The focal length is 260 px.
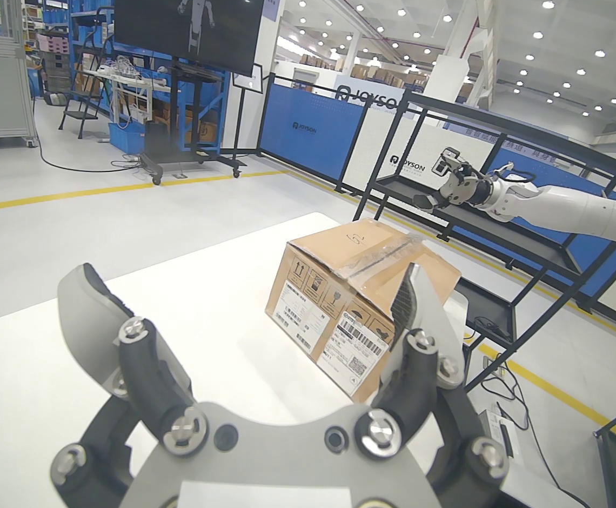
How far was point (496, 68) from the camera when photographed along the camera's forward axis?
5006 millimetres

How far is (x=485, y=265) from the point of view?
2.777 metres

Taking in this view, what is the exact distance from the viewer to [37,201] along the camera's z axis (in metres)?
1.511

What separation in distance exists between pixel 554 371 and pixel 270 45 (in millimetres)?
4230

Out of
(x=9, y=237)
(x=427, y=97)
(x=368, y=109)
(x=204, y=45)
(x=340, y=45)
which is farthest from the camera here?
(x=340, y=45)

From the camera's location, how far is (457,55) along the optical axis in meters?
3.957

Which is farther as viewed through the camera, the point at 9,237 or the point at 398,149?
the point at 398,149

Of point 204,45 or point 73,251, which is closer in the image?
point 73,251

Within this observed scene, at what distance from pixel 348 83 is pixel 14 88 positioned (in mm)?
3712

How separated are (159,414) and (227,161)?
3303 millimetres

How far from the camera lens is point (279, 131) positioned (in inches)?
149.25

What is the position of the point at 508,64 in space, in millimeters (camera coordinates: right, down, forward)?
(3765, -3554, 4849)

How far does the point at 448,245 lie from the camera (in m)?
3.012

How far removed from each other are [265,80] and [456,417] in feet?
13.756

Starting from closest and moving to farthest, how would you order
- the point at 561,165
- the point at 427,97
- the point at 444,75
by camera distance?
the point at 427,97
the point at 561,165
the point at 444,75

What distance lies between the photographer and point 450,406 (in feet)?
0.264

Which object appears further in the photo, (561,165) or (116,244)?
(561,165)

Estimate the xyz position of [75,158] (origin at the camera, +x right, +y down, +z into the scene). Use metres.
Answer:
(-2.207, -0.920, 2.177)

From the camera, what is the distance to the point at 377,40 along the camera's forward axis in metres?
5.013

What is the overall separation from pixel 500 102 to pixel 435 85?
224.4 centimetres

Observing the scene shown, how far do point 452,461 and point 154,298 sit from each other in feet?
1.605

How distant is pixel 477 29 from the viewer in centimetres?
400.2

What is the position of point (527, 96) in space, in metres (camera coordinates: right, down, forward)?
(4.121, -2.952, 4.904)
